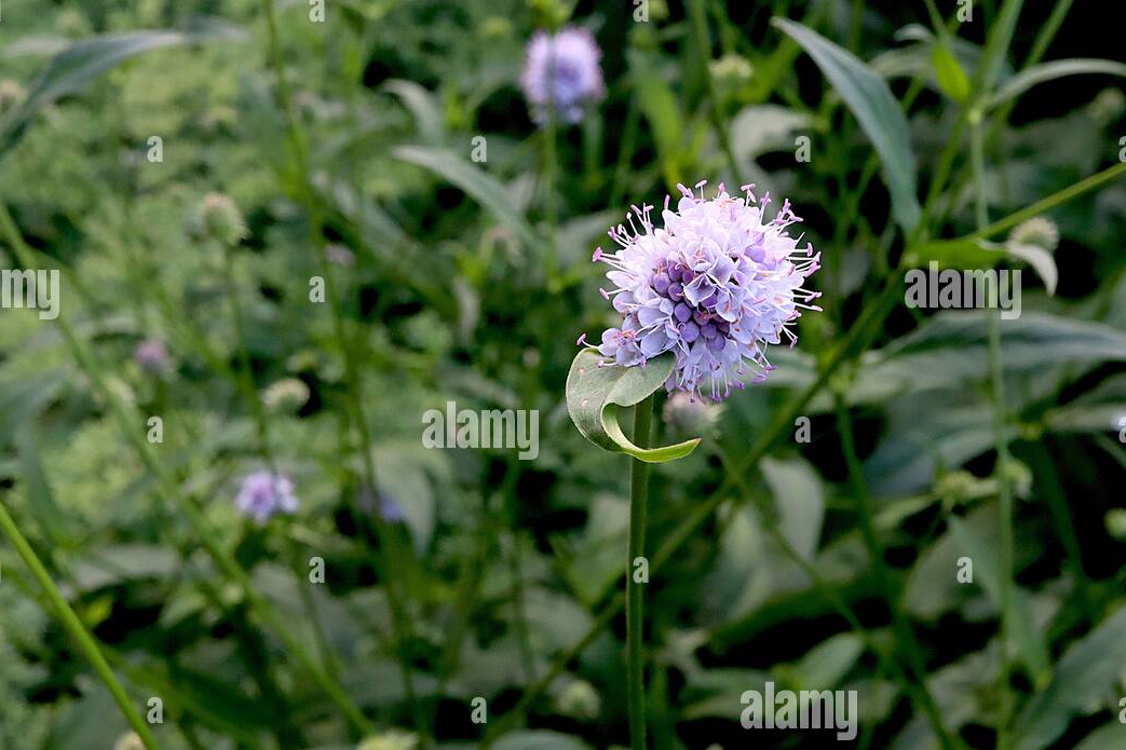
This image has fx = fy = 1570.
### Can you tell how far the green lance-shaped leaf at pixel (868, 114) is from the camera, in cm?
Approximately 23.2 centimeters.

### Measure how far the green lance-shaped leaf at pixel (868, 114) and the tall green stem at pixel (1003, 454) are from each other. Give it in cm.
Around 7.1 centimeters, point to point.

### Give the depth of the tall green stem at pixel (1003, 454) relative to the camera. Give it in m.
That's 0.270 meters.

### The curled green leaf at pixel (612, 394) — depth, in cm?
I'd say 16.5 centimeters.

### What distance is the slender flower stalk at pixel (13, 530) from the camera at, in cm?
Its depth is about 20.0 centimeters.

